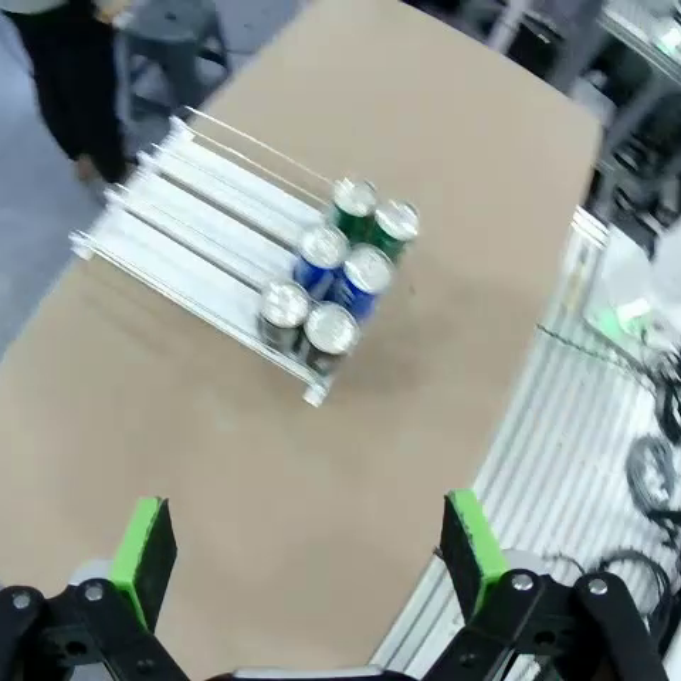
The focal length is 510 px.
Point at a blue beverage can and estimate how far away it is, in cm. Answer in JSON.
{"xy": [324, 244], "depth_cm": 52.7}
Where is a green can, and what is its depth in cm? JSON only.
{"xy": [396, 223], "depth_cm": 54.2}
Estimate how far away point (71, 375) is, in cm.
59.9
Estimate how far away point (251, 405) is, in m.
0.617
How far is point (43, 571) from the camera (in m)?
0.530
